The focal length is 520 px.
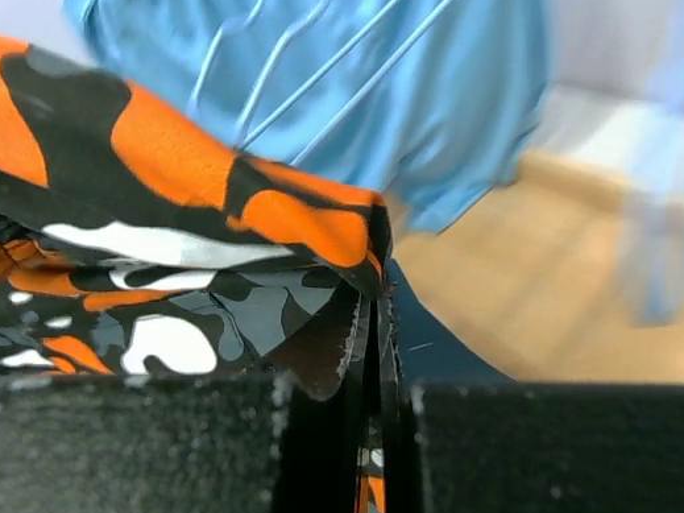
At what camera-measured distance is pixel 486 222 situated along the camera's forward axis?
2.136 feet

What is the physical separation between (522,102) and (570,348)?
0.837 feet

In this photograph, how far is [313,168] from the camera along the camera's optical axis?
0.551 metres

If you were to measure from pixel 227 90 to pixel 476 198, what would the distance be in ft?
0.983

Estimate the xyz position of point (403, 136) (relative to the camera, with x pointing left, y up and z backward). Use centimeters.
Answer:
(-6.6, 12.6, -52.7)

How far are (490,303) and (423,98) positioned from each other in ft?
0.777

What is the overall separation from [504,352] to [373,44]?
0.330 m

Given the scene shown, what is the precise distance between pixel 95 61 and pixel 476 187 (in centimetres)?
40.7

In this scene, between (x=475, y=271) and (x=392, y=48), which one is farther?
(x=475, y=271)

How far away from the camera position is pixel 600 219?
1.873 ft

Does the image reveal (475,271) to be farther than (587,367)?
Yes

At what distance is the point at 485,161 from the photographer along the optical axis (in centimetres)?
55.3

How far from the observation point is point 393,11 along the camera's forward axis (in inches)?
17.43

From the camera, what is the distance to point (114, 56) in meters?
0.468

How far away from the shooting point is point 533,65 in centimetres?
49.5

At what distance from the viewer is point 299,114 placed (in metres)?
0.517

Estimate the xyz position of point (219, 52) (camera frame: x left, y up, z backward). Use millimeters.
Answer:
(111, 187, -469)

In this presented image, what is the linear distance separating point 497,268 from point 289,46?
1.103ft

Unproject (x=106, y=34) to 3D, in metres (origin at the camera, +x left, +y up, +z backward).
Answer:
(0.209, 0.197, -0.458)

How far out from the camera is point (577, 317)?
50.5cm
